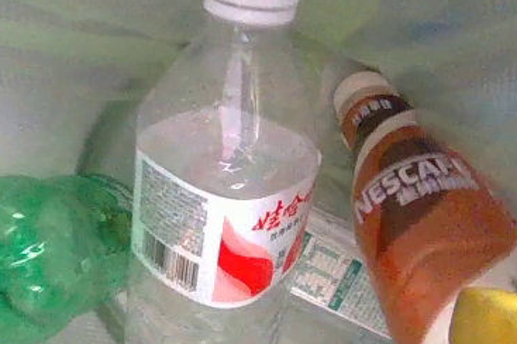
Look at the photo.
[request] Relative to the green bottle at <17, 258>, which way is the brown Nescafe bottle at <426, 223> in the photo: right or left? Answer in JSON.
[reply] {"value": "right"}
[request] Will the fingertips go beyond the green bottle at <17, 258> if the gripper is pushed forward 5.9 in? Answer in JSON.
[reply] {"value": true}
